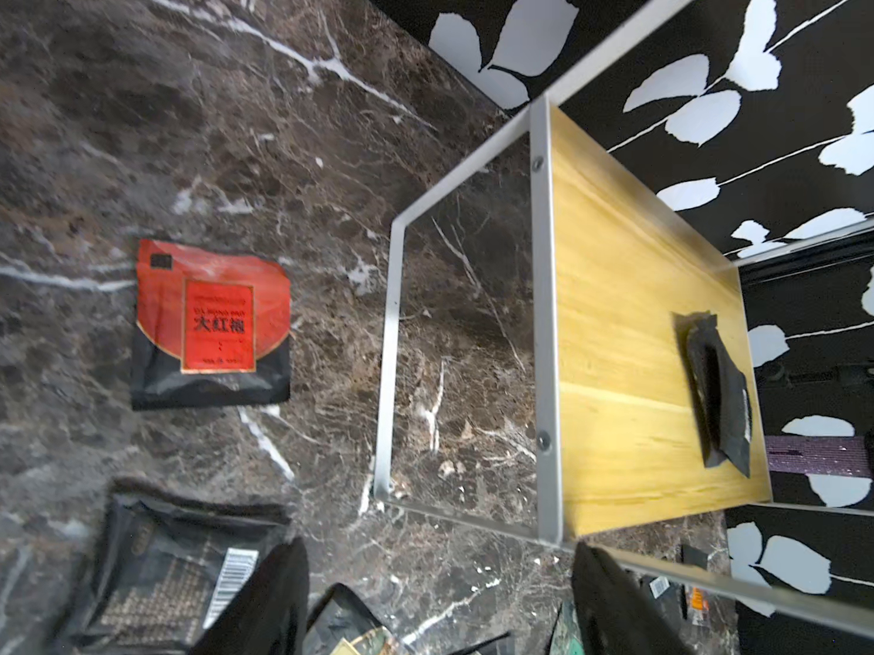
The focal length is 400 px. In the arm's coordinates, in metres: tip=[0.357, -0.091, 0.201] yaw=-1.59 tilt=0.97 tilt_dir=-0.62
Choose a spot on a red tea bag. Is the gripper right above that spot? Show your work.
Red tea bag: at (211, 322)
Spot straight below the gripper: (254, 505)
Offset right in the picture ≈ -0.037 m
Offset up in the picture ≈ 0.095 m
Picture right, in the arm's axes = (cos(yaw), sin(yaw)) = (cos(-1.59), sin(-1.59)) = (-0.019, -1.000)
Picture up, in the arm's axes = (-sin(yaw), cos(yaw)) = (1.000, -0.019)
Move = offset right × picture right + offset up × picture up = -0.037 × (-0.019, -1.000) + 0.095 × (1.000, -0.019) = (0.096, 0.035) m
New position = tip + move = (0.357, -0.091) + (0.096, 0.035) = (0.453, -0.056) m
Distance to move = √(0.096² + 0.035²) = 0.102 m
Lined up (within 0.02 m)? 0.102 ≥ 0.02, so no
